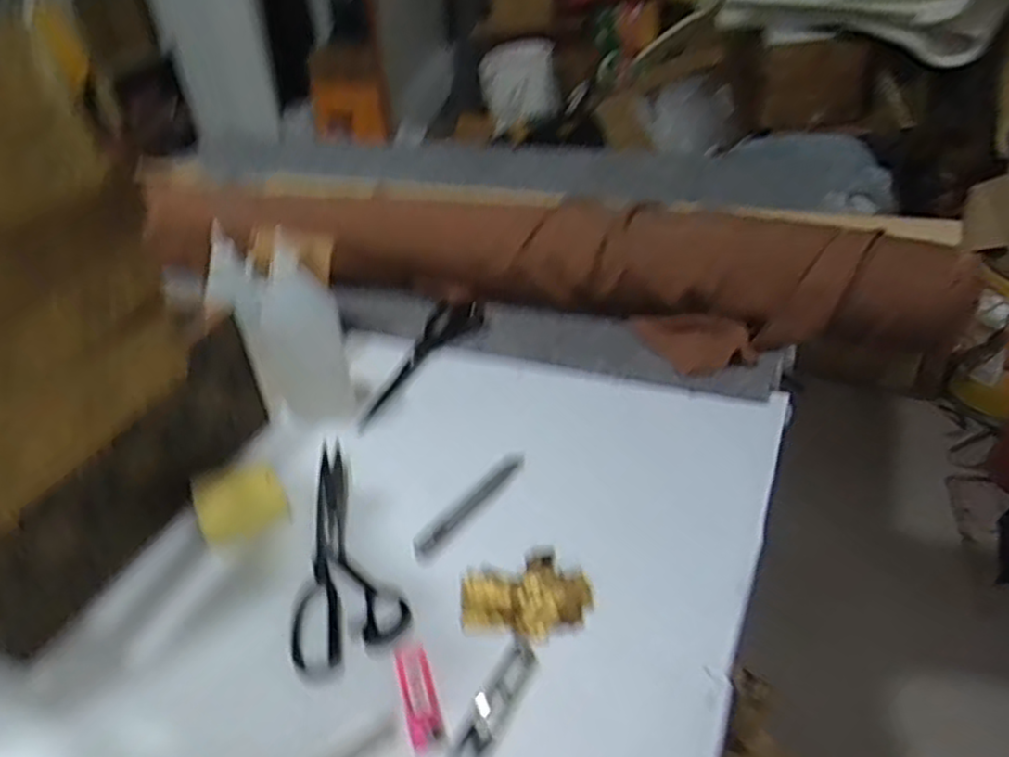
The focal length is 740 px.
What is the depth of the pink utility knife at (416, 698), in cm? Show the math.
Opposite edges: (402, 642), (429, 753)
True size across the line of sight ≈ 8.0 cm
Size in the image = √((429 - 402)² + (753 - 642)²) = 114 px
Distance from the camera = focal length · true size / size in the image = 740 · 8.0 / 114 = 51.9 cm
